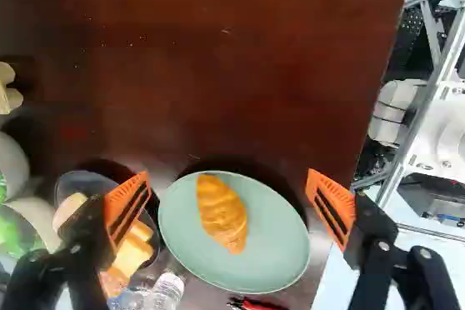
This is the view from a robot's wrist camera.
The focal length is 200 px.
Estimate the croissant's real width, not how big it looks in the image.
roughly 6.7 cm
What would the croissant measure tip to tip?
roughly 9.6 cm
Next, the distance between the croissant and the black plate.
roughly 28.7 cm
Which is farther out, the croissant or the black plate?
the black plate
